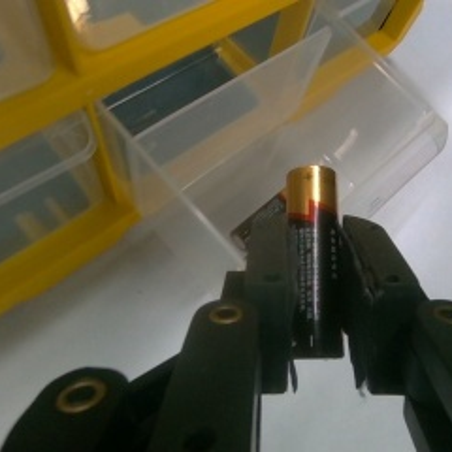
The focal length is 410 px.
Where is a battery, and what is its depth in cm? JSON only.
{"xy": [311, 213], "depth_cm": 8.9}
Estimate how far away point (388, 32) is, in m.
0.311
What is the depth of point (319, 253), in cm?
8.9
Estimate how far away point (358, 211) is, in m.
0.156
